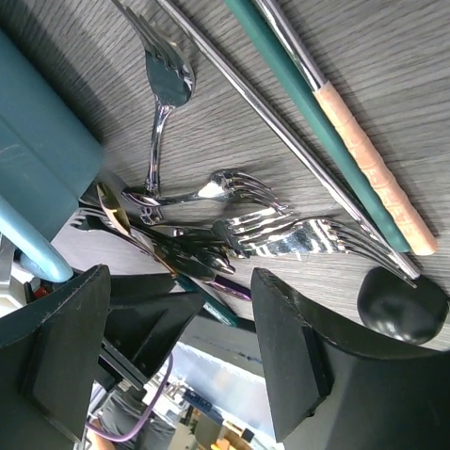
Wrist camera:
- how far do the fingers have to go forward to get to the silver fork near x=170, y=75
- About 7.6 centimetres
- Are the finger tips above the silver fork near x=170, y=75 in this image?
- No
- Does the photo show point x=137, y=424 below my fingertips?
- Yes
